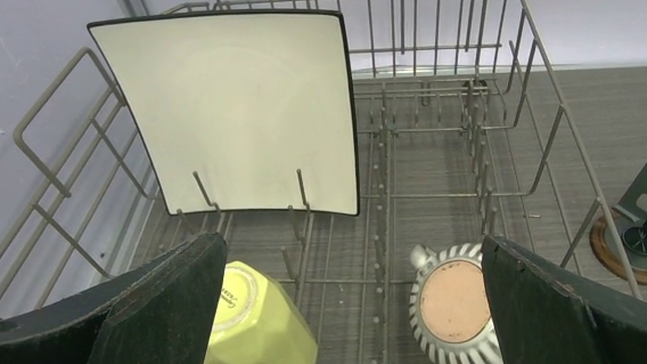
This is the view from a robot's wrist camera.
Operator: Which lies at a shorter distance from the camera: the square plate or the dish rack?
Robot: The square plate
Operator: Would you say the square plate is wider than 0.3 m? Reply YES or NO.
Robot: NO
